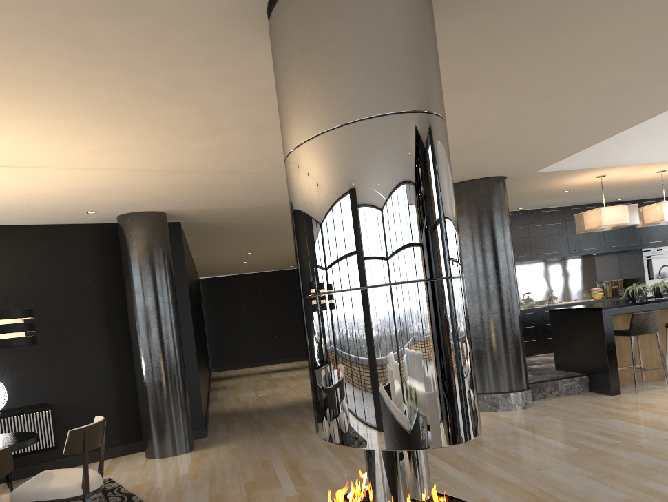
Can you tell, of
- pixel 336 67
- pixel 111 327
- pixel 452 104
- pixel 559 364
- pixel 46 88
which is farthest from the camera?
pixel 559 364

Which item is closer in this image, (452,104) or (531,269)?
(452,104)

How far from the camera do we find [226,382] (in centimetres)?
1401

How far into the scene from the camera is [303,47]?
2.39m

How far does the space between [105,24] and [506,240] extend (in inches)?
215

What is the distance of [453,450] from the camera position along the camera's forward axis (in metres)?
5.44

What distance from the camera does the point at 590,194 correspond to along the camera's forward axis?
967 cm

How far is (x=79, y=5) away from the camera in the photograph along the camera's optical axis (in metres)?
2.52

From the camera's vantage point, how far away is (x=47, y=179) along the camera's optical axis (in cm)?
502

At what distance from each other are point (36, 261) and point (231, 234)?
10.5 feet

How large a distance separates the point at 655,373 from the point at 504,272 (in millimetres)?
2777

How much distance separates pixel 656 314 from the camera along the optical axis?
7.27 meters

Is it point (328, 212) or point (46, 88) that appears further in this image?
point (46, 88)

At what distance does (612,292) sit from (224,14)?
10.5 meters

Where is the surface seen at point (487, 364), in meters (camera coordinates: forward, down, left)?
(7.08, 1.33, -1.81)

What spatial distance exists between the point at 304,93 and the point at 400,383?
1.15 m

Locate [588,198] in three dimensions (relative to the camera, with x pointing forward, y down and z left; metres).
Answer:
(10.13, -0.85, -4.17)

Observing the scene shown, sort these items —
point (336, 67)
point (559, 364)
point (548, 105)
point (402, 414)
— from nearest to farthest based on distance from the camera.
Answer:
1. point (402, 414)
2. point (336, 67)
3. point (548, 105)
4. point (559, 364)

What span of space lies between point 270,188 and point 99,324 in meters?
2.61

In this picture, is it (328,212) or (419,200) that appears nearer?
(419,200)

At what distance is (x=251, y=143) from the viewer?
4.71 m

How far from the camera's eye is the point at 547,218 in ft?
35.1

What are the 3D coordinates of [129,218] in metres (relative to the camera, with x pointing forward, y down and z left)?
(6.78, -0.36, 2.26)
